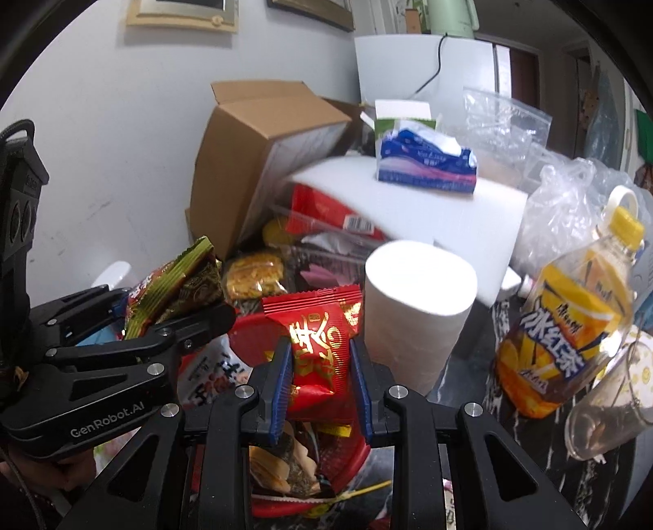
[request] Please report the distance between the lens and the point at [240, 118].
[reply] 218 mm.
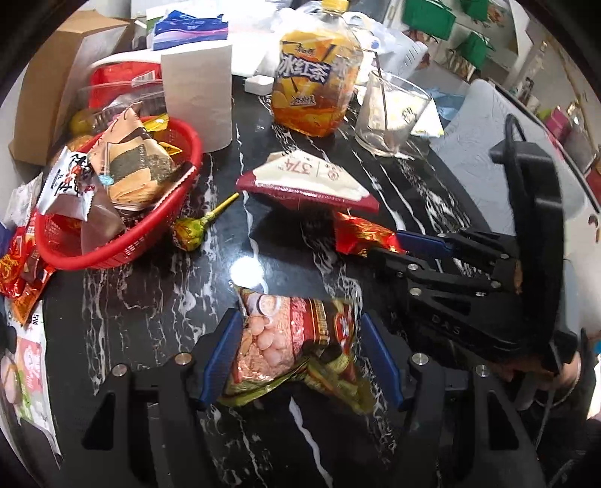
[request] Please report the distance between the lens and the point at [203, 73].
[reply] 152 mm.
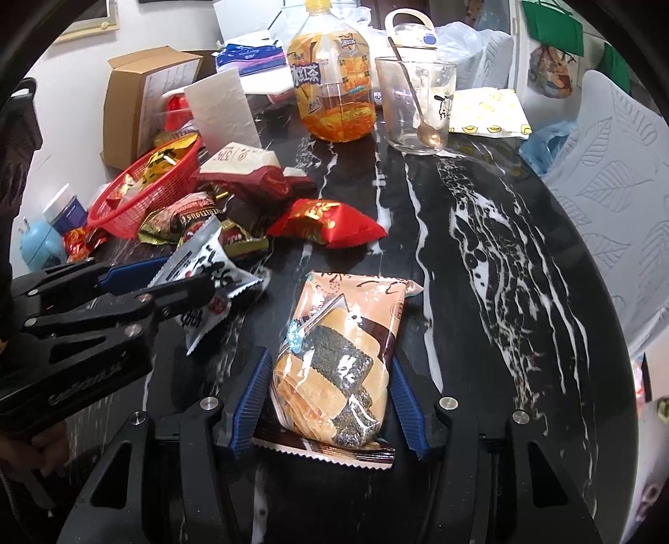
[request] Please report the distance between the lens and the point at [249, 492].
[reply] 97 mm.
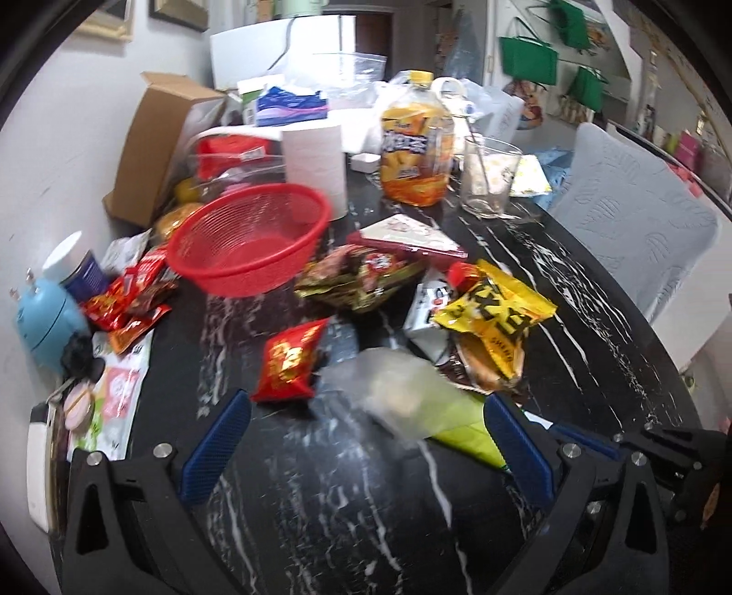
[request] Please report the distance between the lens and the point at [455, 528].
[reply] 129 mm.
